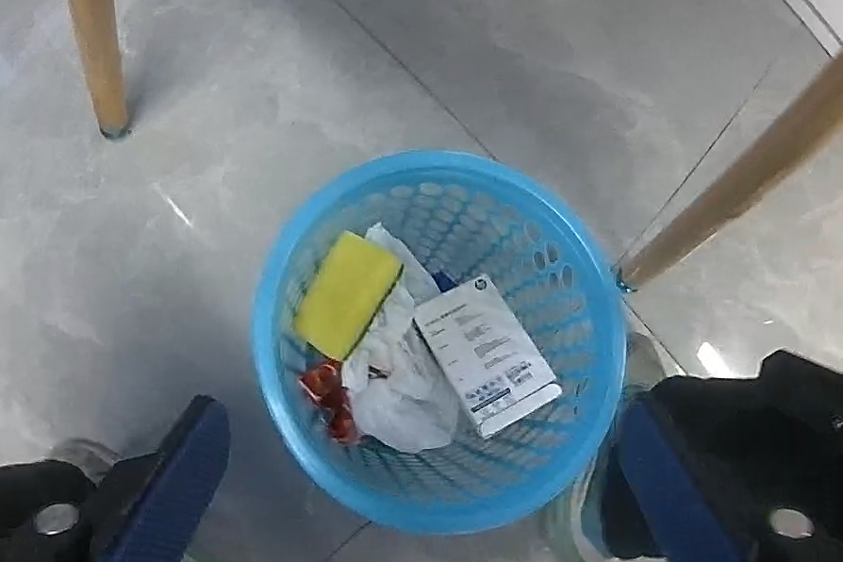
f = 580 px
Operator: At which pixel can you see a red wrapper, and how far away, in centimeters? If it isn't there, say "can't see it".
Robot: [327, 391], 42.5 cm
Operator: Give the pixel coordinates of a yellow sponge. If it isn't there, say "can't see it".
Robot: [348, 289]
Operator: Give a pixel on the white printed box, and its distance along the optical axis in centimeters. If it isn't there, say "can't see it".
Robot: [486, 355], 41.6 cm
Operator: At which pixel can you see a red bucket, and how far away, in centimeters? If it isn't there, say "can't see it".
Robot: can't see it
Operator: Find a wooden leg. Give the pixel, then the depth in centimeters. If it isn't there, say "can't see it".
Robot: [820, 103], 30.5 cm
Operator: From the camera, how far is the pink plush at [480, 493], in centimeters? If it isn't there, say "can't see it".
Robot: can't see it
